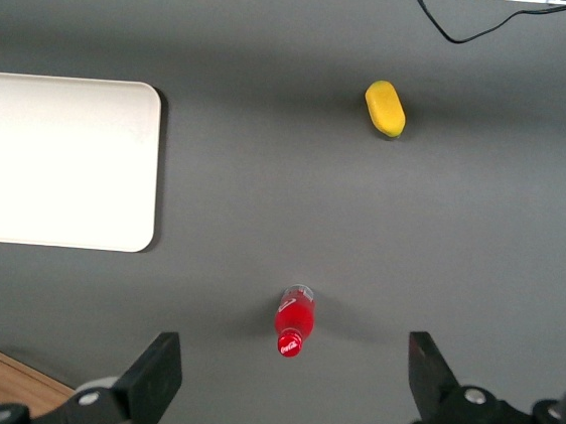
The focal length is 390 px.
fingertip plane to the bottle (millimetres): 327
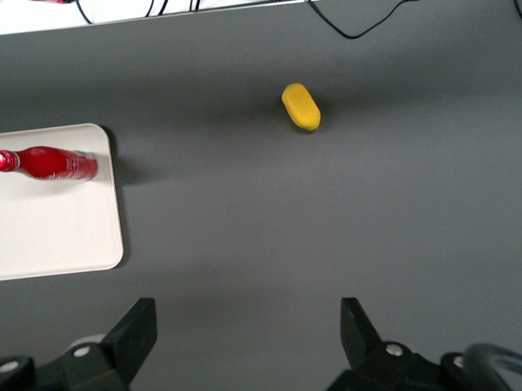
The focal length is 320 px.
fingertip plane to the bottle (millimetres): 299
